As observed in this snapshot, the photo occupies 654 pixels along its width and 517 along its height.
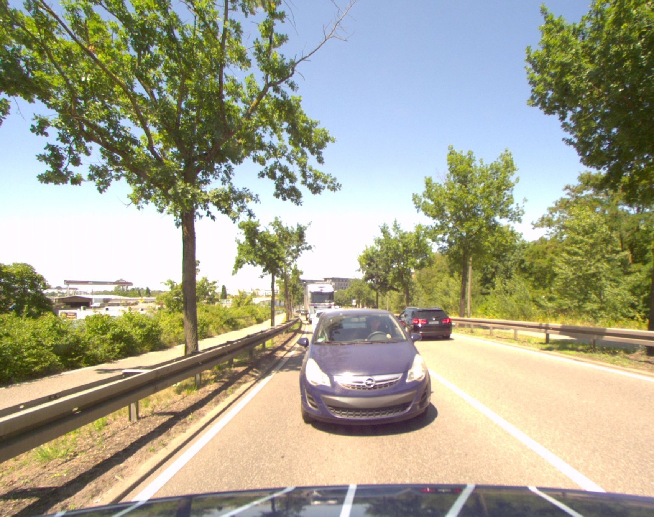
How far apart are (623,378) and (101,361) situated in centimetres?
1203

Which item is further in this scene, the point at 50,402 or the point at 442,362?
the point at 442,362

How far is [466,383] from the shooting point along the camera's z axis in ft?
21.6

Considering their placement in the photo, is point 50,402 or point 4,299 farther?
point 4,299

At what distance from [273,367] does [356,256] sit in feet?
117

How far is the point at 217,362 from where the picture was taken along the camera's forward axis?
6.33 m

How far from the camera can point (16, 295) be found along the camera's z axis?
14620mm

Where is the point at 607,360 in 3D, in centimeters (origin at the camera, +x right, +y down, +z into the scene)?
(680, 243, 766)

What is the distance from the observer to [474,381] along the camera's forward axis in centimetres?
673

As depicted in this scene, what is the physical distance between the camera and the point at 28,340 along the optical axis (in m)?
7.65

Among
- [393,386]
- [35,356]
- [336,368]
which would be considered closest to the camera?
[393,386]

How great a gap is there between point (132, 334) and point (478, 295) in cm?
3634

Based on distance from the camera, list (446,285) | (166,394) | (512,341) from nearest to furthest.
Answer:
1. (166,394)
2. (512,341)
3. (446,285)

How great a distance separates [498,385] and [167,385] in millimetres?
5795

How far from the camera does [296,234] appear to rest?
32.0 metres

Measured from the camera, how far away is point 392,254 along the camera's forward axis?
99.6 ft

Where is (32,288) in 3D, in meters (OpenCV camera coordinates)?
(-11.24, 1.27, 14.32)

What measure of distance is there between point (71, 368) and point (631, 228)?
29396 mm

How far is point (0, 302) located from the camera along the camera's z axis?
575 inches

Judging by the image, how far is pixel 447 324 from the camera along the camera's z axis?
1238 centimetres

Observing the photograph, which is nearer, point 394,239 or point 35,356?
point 35,356

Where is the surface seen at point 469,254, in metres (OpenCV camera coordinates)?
(7.97, -0.20, 18.92)

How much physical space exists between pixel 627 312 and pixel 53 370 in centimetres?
2439
